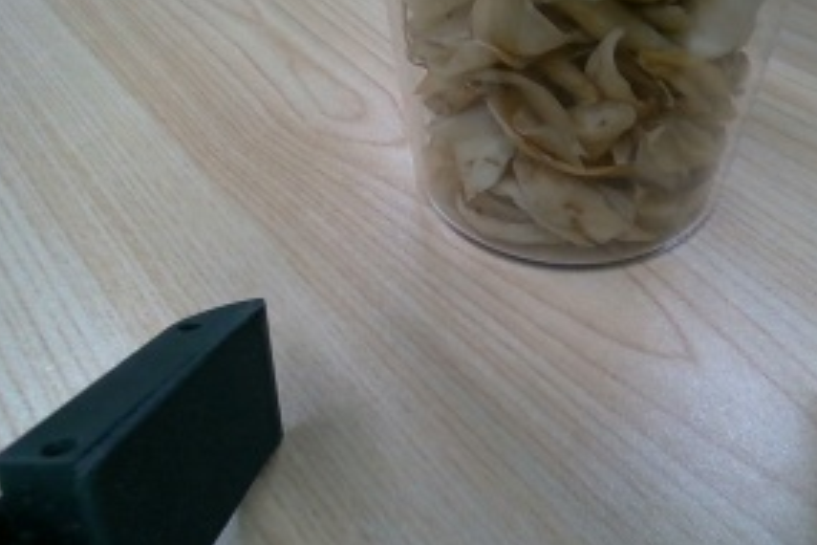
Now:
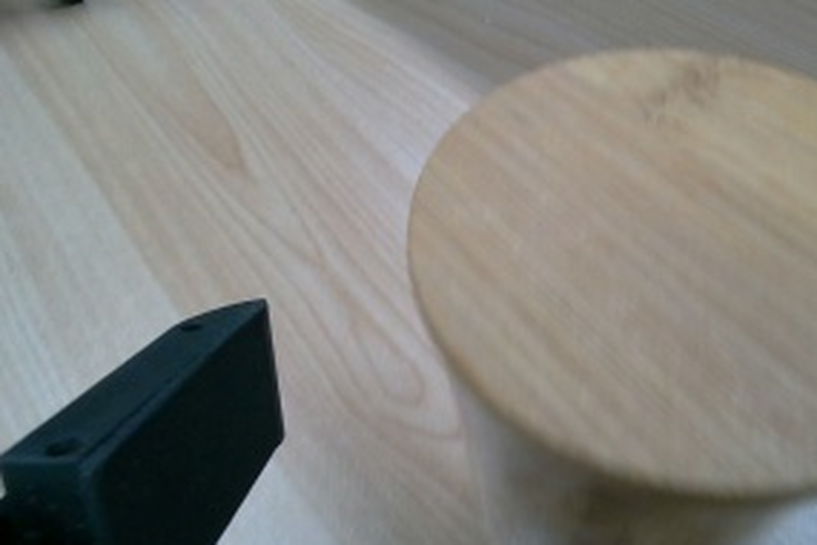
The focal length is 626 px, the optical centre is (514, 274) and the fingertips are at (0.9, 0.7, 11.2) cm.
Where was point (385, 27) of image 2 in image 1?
out of view
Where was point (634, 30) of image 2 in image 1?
out of view
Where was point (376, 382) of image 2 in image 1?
[314, 105]
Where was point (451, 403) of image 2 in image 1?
[395, 117]
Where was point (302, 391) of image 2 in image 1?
[231, 115]
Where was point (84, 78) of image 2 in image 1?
out of view
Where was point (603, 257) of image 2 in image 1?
out of view
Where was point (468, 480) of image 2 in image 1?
[413, 177]
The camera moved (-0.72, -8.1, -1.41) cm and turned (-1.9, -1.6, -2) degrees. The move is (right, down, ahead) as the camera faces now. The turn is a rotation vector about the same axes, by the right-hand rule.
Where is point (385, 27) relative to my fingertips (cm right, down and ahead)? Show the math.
In image 1: out of view, so can't triangulate
Estimated depth ≈ 27.2 cm
Right of the camera = (x - centre x) × depth / focal length = (385 - 514) × 27.2 / 626 = -5.6 cm
Down from the camera = (y - centre y) × depth / focal length = (27 - 274) × 27.2 / 626 = -10.7 cm
Offset = (right, down, depth) - fingertips = (-5.6, -10.7, 27.2) - (0.9, 0.7, 11.2) = (-6.5, -11.4, 16.0) cm
If I closed now, would that point be between the fingertips? no
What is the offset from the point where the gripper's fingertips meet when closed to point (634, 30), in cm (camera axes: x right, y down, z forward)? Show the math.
In image 1: out of view, so can't triangulate
Estimated depth ≈ 27.3 cm
Right of the camera = (x - centre x) × depth / focal length = (634 - 514) × 27.3 / 626 = 5.2 cm
Down from the camera = (y - centre y) × depth / focal length = (30 - 274) × 27.3 / 626 = -10.6 cm
Offset = (right, down, depth) - fingertips = (5.2, -10.6, 27.3) - (0.9, 0.7, 11.2) = (4.3, -11.3, 16.1) cm
If I closed now, would that point be between the fingertips? no
